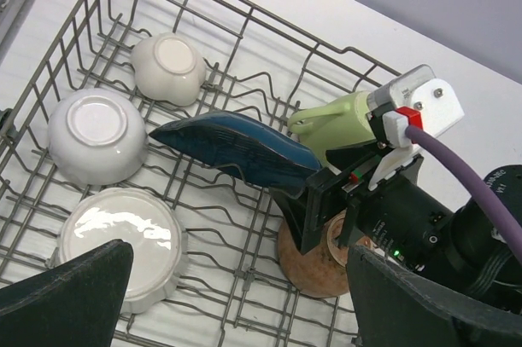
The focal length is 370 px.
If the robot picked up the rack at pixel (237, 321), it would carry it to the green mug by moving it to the right in the frame.
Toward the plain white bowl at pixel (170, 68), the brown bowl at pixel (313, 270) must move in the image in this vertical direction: up.
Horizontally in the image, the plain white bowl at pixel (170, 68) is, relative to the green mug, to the left.
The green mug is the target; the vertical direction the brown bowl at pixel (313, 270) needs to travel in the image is up.
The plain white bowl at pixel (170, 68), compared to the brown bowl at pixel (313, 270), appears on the left side in the image.
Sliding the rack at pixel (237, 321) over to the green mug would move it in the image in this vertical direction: up.
